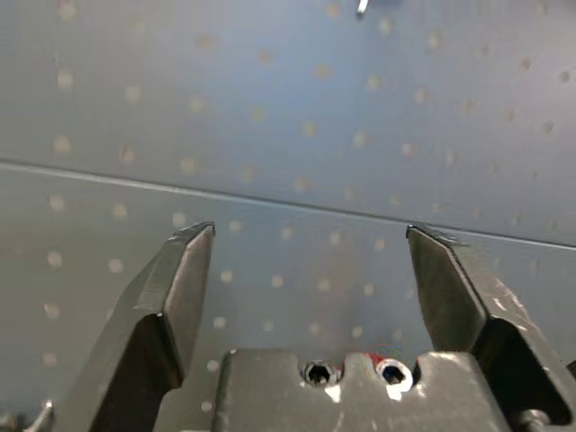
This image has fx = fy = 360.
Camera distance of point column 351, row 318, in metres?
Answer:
0.190 metres
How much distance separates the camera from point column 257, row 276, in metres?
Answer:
0.174 metres
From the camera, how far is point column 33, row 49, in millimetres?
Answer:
137 millimetres
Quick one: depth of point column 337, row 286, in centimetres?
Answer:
18.4 centimetres
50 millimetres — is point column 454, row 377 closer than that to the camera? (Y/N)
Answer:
N
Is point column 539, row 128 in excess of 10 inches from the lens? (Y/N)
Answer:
N
